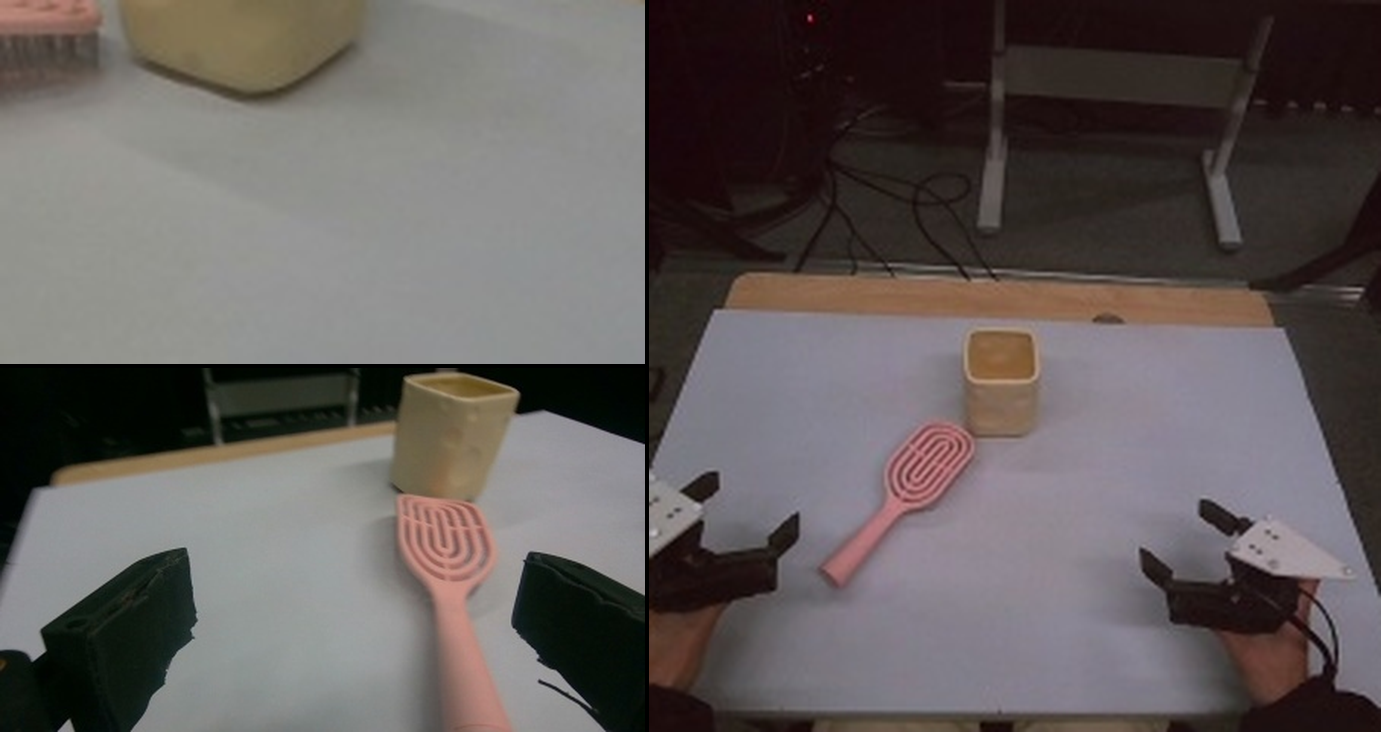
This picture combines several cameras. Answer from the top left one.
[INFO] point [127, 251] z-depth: 23.8 cm
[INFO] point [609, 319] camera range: 22.5 cm
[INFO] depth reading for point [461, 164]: 28.6 cm
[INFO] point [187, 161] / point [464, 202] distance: 9.3 cm
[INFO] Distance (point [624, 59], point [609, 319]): 16.7 cm
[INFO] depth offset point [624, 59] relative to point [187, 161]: 7.8 cm
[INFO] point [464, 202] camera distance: 26.6 cm
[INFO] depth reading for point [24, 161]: 27.7 cm
